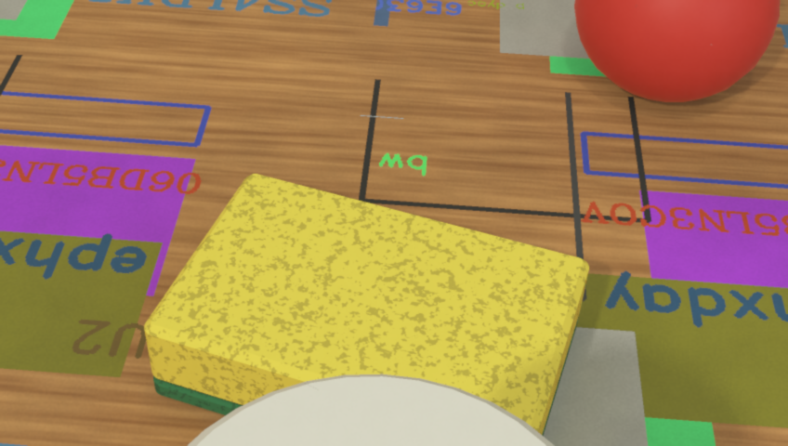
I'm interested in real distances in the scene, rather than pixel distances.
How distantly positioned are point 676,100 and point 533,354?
0.488 feet

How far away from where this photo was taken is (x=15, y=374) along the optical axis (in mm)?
306

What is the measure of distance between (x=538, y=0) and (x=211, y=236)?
20.4cm

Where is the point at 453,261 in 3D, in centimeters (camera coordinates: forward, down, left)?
(30.4, 1.0, -1.6)

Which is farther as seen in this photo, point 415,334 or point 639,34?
point 639,34

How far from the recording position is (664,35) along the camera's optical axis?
1.199ft

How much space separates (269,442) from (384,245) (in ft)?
0.575

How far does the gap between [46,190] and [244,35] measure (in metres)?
0.106

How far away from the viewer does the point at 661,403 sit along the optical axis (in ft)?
1.004

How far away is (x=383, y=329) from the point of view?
0.938ft

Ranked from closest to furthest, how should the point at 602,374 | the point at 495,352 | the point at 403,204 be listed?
the point at 495,352, the point at 602,374, the point at 403,204

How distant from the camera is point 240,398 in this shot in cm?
28.9

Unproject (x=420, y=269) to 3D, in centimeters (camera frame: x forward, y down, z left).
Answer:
(30.2, 1.3, -0.7)

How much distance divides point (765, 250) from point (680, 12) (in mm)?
81

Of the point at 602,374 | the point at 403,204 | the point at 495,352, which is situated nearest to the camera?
the point at 495,352

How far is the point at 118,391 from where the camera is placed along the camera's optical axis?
0.993 ft

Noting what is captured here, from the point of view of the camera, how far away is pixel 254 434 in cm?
13.5

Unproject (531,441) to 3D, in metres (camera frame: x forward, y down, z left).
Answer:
(0.136, 0.026, -0.017)

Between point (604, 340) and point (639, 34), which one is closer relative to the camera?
point (604, 340)

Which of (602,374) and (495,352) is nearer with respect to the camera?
(495,352)

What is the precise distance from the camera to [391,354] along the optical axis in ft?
0.918

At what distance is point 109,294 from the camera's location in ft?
1.078

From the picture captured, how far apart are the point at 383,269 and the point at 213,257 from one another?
46 millimetres
